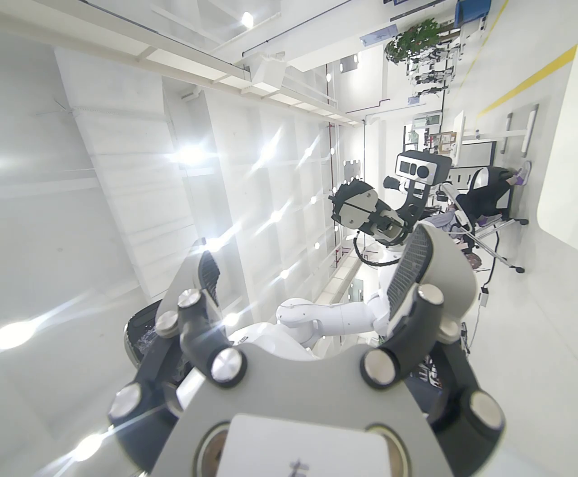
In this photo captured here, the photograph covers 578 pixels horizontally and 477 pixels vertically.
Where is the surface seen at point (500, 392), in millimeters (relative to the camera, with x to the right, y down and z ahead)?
(2085, 1828, 2156)

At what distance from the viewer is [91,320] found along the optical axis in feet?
10.993

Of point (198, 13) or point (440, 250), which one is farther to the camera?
point (198, 13)

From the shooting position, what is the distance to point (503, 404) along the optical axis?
2.051 metres

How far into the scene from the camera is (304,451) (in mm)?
45

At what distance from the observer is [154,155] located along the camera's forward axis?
12.557 feet

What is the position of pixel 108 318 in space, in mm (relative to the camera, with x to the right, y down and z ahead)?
(-3451, 1660, 3510)

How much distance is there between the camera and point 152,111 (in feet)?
12.418

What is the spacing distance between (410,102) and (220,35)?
5.501 m

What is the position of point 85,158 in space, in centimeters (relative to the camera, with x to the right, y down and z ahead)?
(-364.4, -105.7, 331.1)

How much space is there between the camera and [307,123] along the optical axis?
6.940 meters

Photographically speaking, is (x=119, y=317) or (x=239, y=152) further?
(x=239, y=152)

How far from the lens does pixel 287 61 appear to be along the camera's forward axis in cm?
462.2

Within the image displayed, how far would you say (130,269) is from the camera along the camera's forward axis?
12.374 ft

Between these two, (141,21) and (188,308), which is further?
(141,21)

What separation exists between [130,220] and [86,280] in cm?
115.5

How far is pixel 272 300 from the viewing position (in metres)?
5.699

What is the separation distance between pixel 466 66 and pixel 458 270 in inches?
248.98

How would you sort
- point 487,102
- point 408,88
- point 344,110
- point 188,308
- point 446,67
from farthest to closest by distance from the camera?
1. point 344,110
2. point 408,88
3. point 446,67
4. point 487,102
5. point 188,308

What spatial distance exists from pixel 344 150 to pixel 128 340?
27.254 ft

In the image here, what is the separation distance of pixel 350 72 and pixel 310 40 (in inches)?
116.35

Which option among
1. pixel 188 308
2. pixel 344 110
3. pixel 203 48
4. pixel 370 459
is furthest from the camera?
pixel 344 110

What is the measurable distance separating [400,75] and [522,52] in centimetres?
462.9
